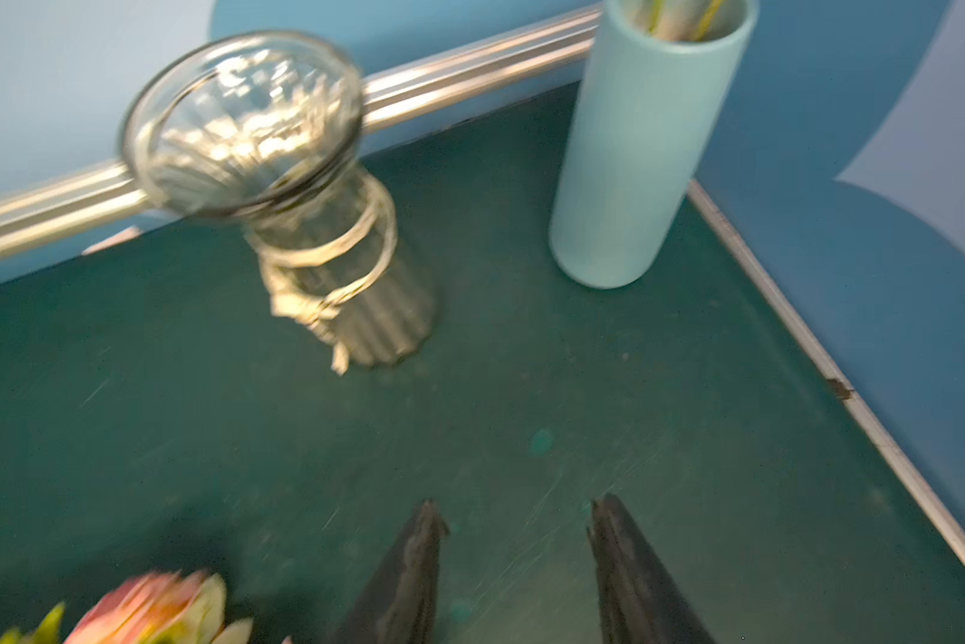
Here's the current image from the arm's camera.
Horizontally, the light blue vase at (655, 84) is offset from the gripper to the right.
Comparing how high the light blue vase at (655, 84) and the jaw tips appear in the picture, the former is higher.
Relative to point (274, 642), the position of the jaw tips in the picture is higher.
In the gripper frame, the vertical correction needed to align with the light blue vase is 8.7 cm up.
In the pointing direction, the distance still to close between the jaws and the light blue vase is 16.3 cm.
